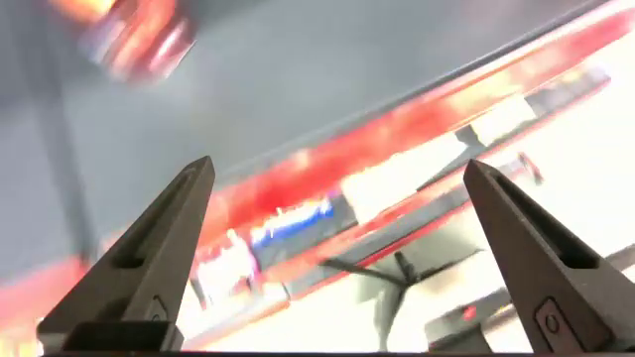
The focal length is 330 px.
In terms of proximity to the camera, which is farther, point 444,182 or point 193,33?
point 444,182

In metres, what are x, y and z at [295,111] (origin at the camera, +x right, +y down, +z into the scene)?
(-0.015, -0.052, 0.227)

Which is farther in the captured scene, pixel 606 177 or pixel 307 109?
pixel 606 177

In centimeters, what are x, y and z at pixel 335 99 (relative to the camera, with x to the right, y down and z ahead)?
(1.4, -6.0, 22.8)

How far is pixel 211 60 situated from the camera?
249 mm

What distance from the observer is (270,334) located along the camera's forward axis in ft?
3.306

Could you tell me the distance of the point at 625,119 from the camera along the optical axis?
1.177 metres

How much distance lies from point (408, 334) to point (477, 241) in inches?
15.26

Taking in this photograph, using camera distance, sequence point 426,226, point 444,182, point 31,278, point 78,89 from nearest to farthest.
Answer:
point 31,278 → point 78,89 → point 444,182 → point 426,226

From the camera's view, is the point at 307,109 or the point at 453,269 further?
the point at 453,269

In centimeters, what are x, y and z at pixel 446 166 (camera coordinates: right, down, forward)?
(25.6, -3.8, 63.2)

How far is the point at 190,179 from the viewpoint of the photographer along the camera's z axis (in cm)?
10.7

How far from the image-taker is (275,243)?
603mm

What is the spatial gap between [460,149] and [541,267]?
1.996 feet

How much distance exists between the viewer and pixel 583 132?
1.186 meters

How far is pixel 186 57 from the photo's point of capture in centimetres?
25.2

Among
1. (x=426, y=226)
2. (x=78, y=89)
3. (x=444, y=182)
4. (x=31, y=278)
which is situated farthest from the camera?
(x=426, y=226)

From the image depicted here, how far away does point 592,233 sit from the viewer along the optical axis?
1.095 meters

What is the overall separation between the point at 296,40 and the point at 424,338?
101.0 centimetres

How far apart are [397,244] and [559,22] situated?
0.837 m

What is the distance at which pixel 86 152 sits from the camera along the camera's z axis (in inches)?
9.06

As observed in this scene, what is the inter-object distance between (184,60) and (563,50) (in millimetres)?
287

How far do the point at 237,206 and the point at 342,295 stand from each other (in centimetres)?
90.5
